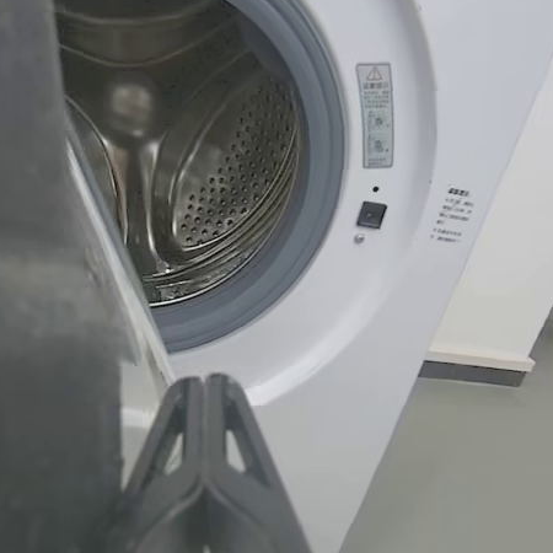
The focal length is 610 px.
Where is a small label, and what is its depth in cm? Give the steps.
Pixel: (371, 70)
Opposite edges: (373, 64), (379, 167)
Apparent size = sqrt((379 - 373)^2 + (167 - 64)^2) = 103 px
Real size ≈ 8.0 cm
Distance = focal length * real size / apparent size = 610 * 8.0 / 103 = 47.4 cm
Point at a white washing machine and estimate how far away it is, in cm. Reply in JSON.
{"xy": [305, 70], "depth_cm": 46.1}
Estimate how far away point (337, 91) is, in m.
0.475
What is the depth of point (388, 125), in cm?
49.2
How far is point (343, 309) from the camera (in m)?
0.574
